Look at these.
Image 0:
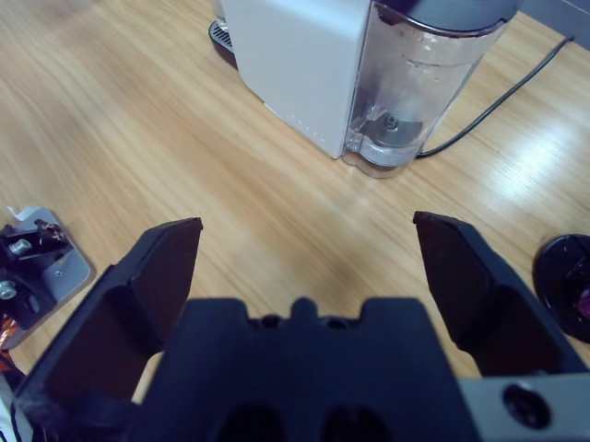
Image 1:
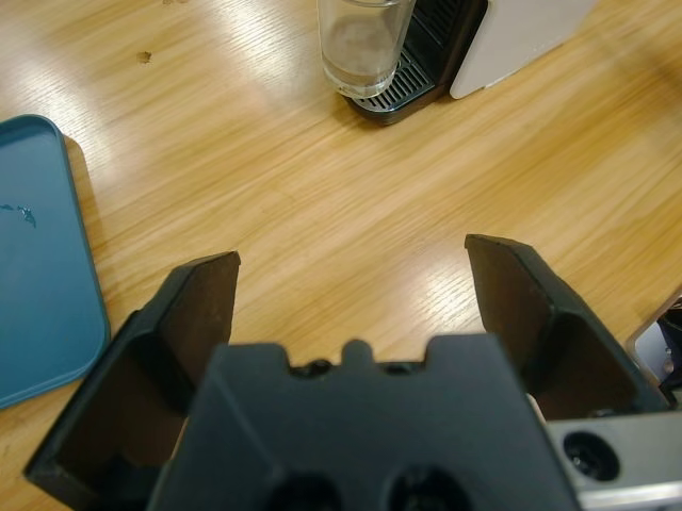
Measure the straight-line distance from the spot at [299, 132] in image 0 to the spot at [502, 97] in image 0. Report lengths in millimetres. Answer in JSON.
{"answer_mm": 269}
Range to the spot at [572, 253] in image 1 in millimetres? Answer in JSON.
{"answer_mm": 290}
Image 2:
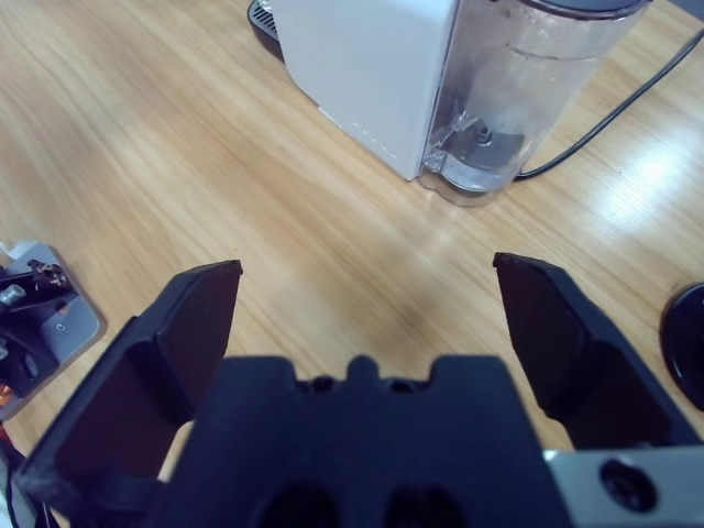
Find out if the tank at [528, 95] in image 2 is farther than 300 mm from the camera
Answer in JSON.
{"answer": false}
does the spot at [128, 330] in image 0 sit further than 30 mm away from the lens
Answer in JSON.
{"answer": true}
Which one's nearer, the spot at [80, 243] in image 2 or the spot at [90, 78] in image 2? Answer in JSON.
{"answer": "spot at [80, 243] in image 2"}
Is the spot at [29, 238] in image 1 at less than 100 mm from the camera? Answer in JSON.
{"answer": false}
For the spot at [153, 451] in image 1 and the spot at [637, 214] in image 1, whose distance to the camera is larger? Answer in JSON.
{"answer": "spot at [637, 214] in image 1"}
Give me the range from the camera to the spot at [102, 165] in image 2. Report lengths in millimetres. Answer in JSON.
{"answer_mm": 313}
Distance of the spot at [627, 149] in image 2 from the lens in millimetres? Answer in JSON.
{"answer_mm": 306}
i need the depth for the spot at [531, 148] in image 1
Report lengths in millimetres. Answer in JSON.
{"answer_mm": 311}
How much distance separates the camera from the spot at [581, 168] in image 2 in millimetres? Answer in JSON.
{"answer_mm": 301}
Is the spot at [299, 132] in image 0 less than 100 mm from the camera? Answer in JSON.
{"answer": false}
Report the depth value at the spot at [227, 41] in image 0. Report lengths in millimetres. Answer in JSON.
{"answer_mm": 362}
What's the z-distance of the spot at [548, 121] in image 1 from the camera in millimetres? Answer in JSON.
{"answer_mm": 320}
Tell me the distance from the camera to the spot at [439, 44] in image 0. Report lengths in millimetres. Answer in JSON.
{"answer_mm": 165}
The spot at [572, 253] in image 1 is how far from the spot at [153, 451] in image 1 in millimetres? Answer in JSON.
{"answer_mm": 338}
